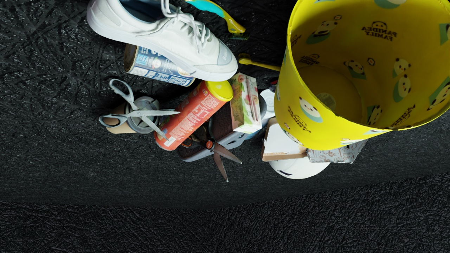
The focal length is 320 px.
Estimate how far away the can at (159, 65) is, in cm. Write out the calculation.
Opposite edges: (123, 60), (195, 78)
Actual size across the line of sight ~ 12.4 cm
Size in pixels = sqrt((195 - 123)**2 + (78 - 60)**2) = 74 px
Depth = focal length * actual size / size in pixels = 320 * 12.4 / 74 = 53.6 cm
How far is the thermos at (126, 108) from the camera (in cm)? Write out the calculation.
Opposite edges: (107, 129), (160, 108)
Actual size across the line of sight ~ 13.6 cm
Size in pixels = sqrt((160 - 107)**2 + (129 - 108)**2) = 57 px
Depth = focal length * actual size / size in pixels = 320 * 13.6 / 57 = 76.4 cm
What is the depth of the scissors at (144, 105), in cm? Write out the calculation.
Opposite edges: (109, 81), (179, 113)
Actual size across the line of sight ~ 16.4 cm
Size in pixels = sqrt((179 - 109)**2 + (113 - 81)**2) = 77 px
Depth = focal length * actual size / size in pixels = 320 * 16.4 / 77 = 68.2 cm
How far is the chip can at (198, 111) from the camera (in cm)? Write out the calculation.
Opposite edges: (156, 143), (227, 80)
Actual size across the line of sight ~ 21.0 cm
Size in pixels = sqrt((227 - 156)**2 + (143 - 80)**2) = 95 px
Depth = focal length * actual size / size in pixels = 320 * 21.0 / 95 = 70.7 cm
